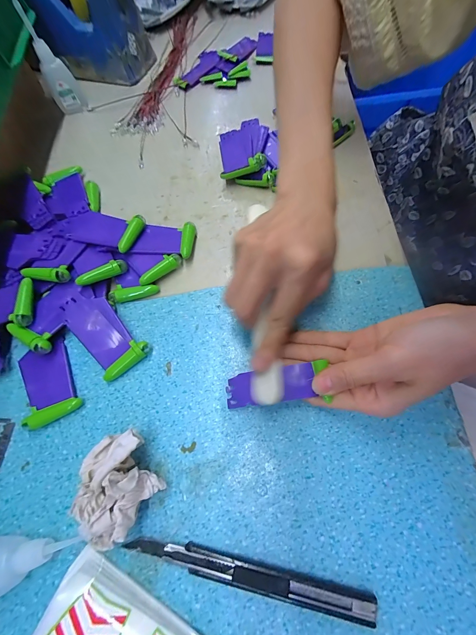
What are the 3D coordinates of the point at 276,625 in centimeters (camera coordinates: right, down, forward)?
(2.5, 19.4, 15.0)

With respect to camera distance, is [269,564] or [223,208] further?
[223,208]

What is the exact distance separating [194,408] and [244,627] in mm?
140

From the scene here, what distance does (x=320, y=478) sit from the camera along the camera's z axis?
0.181 m

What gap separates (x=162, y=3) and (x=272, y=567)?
728 mm

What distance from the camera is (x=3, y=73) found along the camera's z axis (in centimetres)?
30.4

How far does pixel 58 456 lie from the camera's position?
20.7 cm

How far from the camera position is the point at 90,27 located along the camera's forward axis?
1.189 ft

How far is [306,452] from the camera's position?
0.190 metres

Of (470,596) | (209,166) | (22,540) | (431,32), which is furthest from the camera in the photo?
(209,166)

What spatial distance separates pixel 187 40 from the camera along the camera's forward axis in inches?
17.03

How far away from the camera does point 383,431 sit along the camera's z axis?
19.0 centimetres

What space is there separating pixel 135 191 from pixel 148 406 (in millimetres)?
241

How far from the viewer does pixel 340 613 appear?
0.473 feet

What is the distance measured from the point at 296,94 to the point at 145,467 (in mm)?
335

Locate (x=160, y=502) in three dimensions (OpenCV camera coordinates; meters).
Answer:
(-0.056, 0.136, 0.186)

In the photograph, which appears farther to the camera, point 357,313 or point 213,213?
point 213,213

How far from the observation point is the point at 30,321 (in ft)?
0.771

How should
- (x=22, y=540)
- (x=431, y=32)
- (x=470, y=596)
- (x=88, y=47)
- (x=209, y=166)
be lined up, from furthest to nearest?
1. (x=88, y=47)
2. (x=209, y=166)
3. (x=431, y=32)
4. (x=22, y=540)
5. (x=470, y=596)

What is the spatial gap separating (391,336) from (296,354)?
7.0 cm

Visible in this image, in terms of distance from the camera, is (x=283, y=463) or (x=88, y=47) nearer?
(x=283, y=463)

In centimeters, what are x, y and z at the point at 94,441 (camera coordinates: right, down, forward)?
(-11.2, 10.0, 20.8)

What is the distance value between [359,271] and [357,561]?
225 mm
